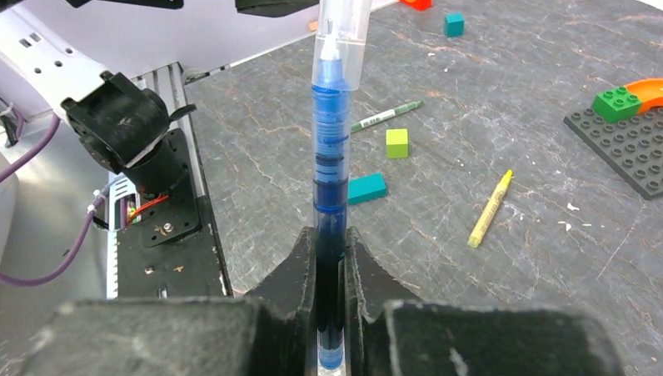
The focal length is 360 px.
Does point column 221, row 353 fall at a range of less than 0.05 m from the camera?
Yes

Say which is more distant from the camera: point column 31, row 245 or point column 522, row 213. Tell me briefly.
point column 31, row 245

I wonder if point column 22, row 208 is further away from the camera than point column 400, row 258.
Yes

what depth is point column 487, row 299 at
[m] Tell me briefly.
0.319 m from the camera.

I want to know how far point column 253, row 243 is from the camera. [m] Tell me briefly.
Roughly 0.403 m from the viewpoint.

